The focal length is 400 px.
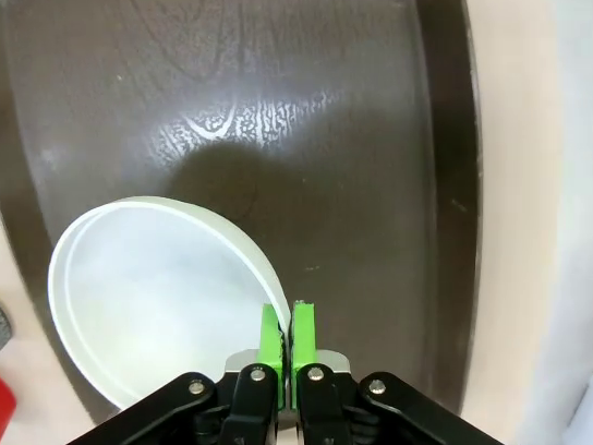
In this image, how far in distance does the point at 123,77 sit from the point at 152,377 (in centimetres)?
16.2

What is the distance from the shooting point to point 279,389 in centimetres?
10.9

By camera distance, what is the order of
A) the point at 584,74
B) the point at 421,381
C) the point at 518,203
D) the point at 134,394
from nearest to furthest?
the point at 134,394 → the point at 518,203 → the point at 421,381 → the point at 584,74

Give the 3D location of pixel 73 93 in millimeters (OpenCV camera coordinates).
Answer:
(-132, -77, 200)

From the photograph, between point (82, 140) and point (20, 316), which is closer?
point (82, 140)

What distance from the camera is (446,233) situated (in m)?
0.213

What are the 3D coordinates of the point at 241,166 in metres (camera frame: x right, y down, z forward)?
(-0.030, -0.030, 0.212)

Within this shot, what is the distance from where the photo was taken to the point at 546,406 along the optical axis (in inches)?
57.38

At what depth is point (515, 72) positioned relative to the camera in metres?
0.187

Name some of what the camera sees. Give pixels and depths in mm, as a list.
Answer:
- pale bowl [147, 289]: 174 mm
- brown tray [255, 83]: 195 mm

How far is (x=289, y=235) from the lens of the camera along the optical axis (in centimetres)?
22.5

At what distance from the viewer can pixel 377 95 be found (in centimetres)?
19.5

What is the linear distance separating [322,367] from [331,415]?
2.1 centimetres

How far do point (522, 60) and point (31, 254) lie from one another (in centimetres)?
32.9

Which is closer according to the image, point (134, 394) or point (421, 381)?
point (134, 394)

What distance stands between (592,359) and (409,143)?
72.15 inches

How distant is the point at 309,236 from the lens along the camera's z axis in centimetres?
22.4

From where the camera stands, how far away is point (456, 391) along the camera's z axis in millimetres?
237
